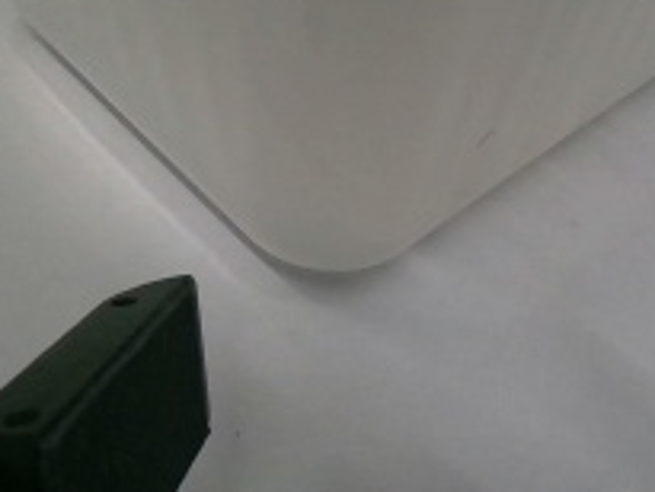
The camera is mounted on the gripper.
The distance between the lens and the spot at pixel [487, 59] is 11.5 centimetres.
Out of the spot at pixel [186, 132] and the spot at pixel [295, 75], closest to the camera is the spot at pixel [295, 75].
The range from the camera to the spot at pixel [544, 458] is 13.2 centimetres.
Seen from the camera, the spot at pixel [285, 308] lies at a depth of 14.7 centimetres.
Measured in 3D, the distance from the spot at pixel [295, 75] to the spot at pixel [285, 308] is 5.8 centimetres.
